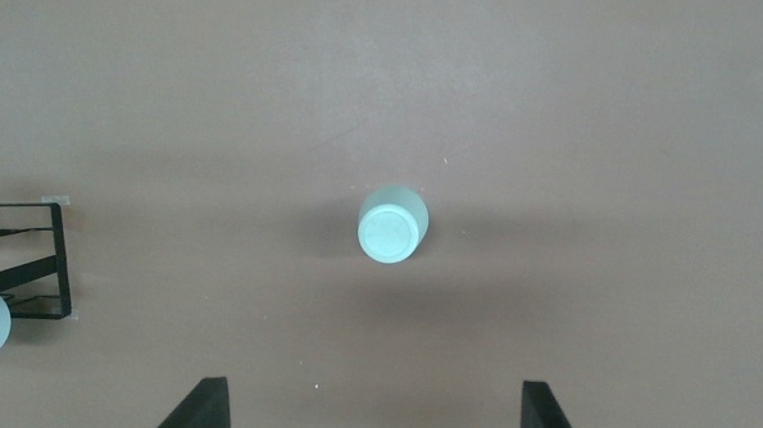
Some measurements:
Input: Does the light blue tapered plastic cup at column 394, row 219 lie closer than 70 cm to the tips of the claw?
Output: yes
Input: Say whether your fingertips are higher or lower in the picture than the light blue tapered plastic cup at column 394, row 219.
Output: lower
